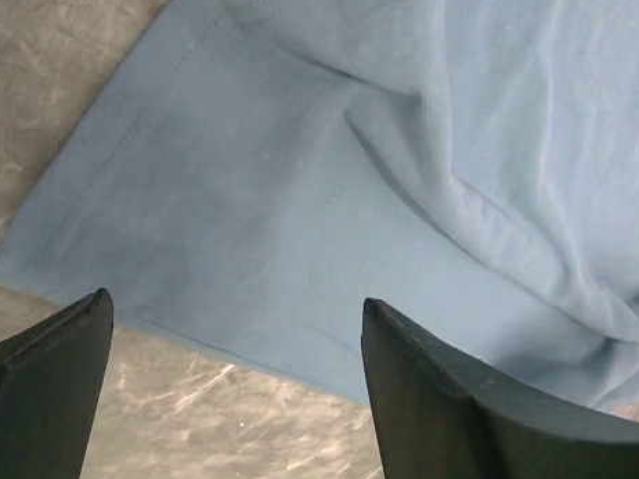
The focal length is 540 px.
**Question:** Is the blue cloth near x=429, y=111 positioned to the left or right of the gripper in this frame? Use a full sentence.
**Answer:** To grasp the blue cloth near x=429, y=111, the jaws have to slide right.

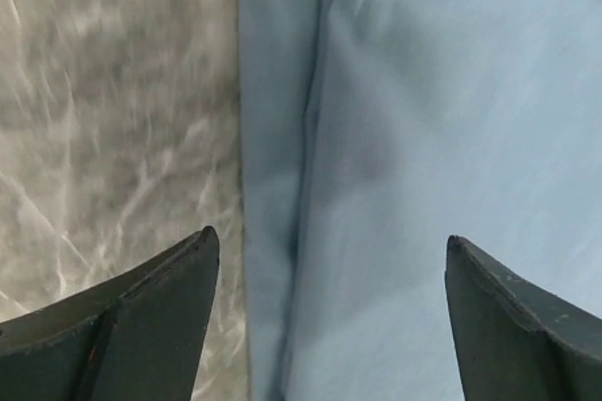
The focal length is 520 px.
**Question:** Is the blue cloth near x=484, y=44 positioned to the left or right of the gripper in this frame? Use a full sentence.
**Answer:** To grasp the blue cloth near x=484, y=44, the jaws have to slide right.

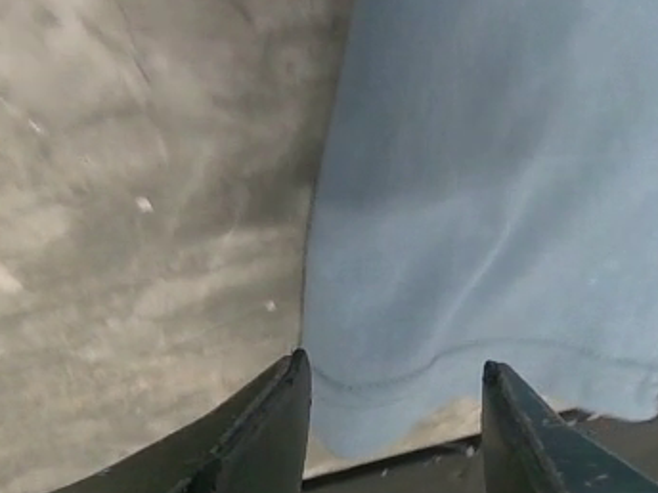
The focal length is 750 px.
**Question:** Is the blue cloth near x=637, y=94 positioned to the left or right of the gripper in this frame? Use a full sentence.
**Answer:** To grasp the blue cloth near x=637, y=94, the jaws have to slide right.

